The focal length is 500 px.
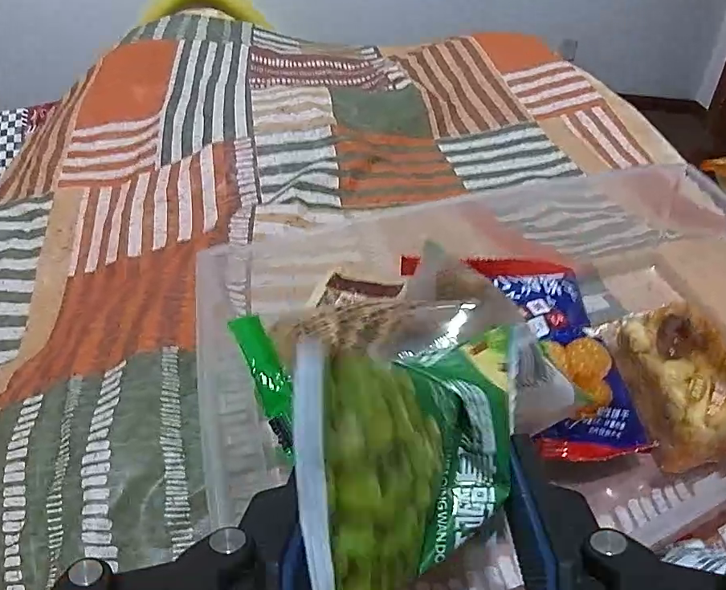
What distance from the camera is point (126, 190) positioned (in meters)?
0.45

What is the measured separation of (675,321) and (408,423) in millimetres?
163

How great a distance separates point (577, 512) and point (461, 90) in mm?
572

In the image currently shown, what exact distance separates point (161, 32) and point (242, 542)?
72.6 cm

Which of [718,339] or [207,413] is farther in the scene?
[718,339]

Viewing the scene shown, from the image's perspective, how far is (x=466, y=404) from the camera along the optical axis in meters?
0.10

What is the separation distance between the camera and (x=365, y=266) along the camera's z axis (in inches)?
8.12

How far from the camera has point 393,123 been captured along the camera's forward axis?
50.2 cm

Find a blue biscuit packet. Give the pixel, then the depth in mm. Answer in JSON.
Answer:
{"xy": [581, 366], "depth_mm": 166}

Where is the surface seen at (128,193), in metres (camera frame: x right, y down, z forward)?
(-0.233, -0.102, 0.443)

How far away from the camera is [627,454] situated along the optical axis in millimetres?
180

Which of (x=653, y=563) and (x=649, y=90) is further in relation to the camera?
(x=649, y=90)

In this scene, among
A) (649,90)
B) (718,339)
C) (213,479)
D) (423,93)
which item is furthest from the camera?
(649,90)

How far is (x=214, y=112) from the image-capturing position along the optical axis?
1.594 feet

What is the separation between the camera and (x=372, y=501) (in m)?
0.08

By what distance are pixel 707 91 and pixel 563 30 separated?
2.969ft

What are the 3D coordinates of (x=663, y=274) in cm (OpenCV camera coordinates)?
(18.1, -1.4, 25.9)

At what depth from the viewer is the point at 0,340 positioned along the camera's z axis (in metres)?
0.34
